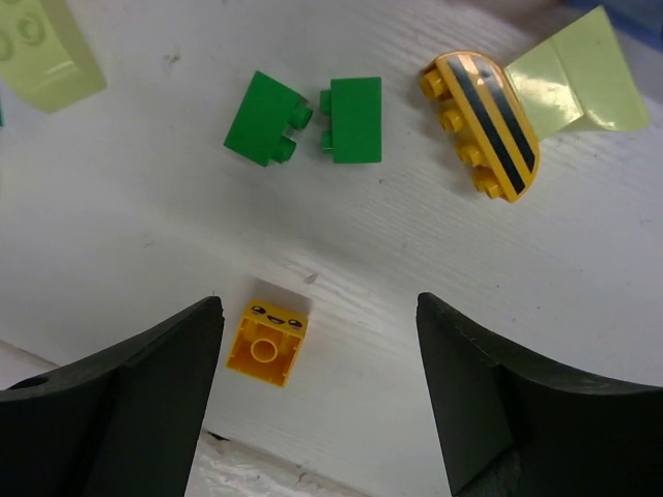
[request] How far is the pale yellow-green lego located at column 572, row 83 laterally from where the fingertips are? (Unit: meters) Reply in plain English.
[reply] Something like 0.093 m to the right.
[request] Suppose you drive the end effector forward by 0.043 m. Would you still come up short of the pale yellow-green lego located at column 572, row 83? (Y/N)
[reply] Y
